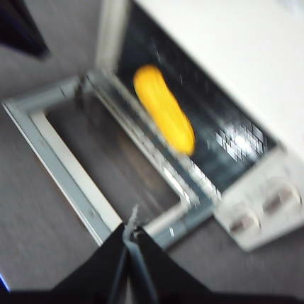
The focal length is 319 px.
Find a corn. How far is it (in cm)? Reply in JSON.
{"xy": [165, 109], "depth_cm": 41.4}
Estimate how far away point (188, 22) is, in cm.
35.1
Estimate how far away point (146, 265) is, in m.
0.092
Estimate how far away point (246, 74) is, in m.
0.326
